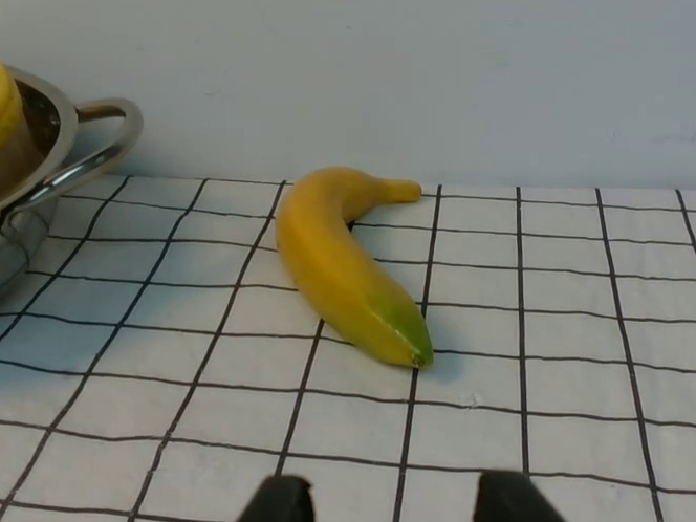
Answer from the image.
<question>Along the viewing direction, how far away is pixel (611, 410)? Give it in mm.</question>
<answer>Around 397 mm.</answer>
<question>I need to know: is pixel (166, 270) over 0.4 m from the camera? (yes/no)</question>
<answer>Yes.</answer>
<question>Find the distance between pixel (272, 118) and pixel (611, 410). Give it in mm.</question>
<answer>284 mm</answer>
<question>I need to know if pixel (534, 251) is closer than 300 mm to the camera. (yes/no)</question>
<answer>No.</answer>
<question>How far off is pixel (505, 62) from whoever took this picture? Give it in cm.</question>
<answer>Depth: 55.2 cm.</answer>
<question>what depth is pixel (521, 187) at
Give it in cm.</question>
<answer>Roughly 59.3 cm.</answer>
